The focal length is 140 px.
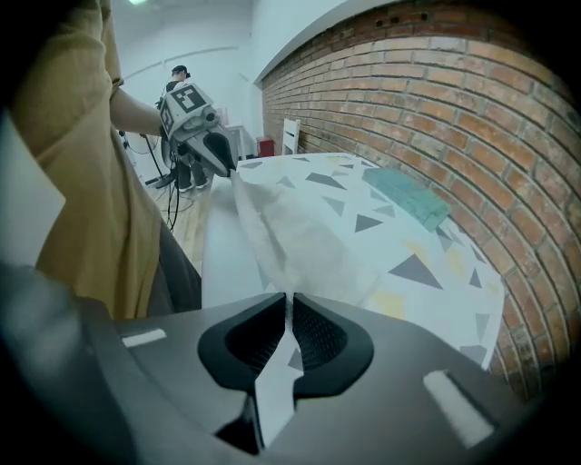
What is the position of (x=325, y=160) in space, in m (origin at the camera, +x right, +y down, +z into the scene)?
(0.128, -0.260, 0.499)

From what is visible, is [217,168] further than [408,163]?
No

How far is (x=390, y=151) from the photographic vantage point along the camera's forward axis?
409 millimetres

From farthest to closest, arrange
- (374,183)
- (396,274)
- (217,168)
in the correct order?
1. (374,183)
2. (217,168)
3. (396,274)

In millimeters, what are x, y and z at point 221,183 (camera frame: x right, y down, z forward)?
(-200, -117, 344)

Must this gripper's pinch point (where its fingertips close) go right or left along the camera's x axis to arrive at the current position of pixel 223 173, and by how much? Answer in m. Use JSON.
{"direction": "left", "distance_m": 0.118}

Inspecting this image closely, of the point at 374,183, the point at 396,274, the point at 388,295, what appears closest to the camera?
the point at 388,295

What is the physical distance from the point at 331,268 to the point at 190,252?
1.406m

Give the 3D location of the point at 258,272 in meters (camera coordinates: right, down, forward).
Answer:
(-0.046, 0.062, 0.172)

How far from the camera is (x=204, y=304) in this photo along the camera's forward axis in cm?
13.7

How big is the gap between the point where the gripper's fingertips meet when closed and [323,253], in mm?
104

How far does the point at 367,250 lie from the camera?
0.202 m

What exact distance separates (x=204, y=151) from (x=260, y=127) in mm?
2616

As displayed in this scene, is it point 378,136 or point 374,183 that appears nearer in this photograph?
point 374,183

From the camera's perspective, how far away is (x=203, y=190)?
1859 millimetres

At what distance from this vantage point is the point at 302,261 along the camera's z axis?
187 mm

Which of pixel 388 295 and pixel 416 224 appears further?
pixel 416 224

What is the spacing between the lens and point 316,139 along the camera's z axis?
2.740 ft

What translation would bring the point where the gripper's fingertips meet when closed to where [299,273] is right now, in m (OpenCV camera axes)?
(0.015, 0.009, 0.066)

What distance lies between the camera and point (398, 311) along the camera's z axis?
13.2 cm

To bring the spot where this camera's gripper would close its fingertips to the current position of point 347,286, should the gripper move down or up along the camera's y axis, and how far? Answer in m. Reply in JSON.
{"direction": "down", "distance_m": 0.025}

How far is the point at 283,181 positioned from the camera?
356 mm

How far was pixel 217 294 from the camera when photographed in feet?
0.480

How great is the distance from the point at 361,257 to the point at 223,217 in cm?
25.3

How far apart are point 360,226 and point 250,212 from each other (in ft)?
0.646

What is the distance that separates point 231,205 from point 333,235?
0.213m

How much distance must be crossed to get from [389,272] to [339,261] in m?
0.082
